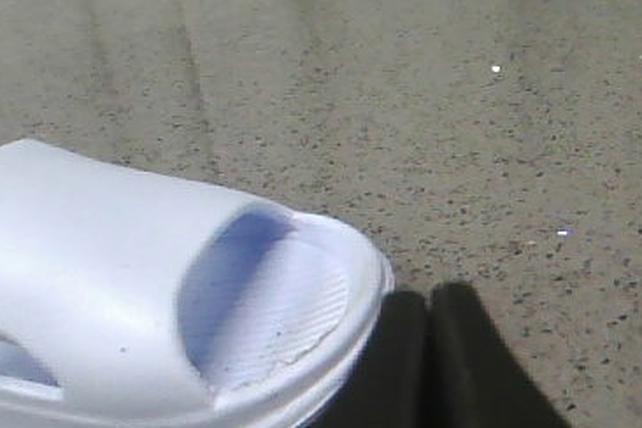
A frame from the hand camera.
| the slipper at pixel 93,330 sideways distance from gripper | Left 8.1 cm |
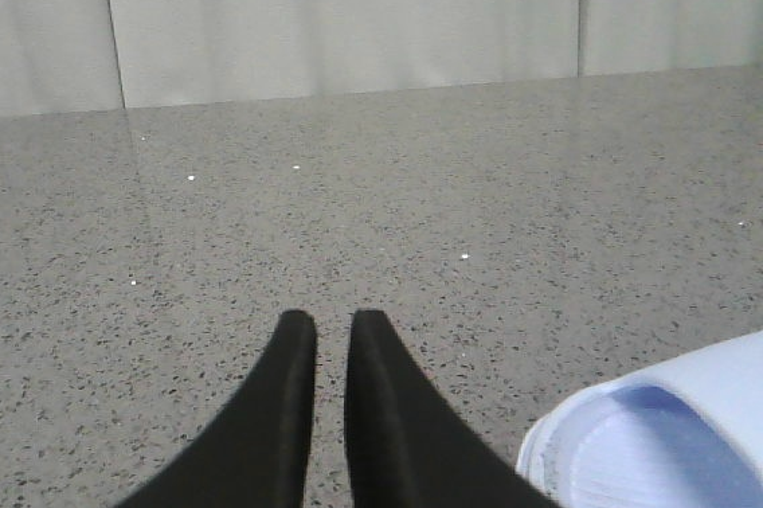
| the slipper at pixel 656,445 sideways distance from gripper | Right 9.4 cm |
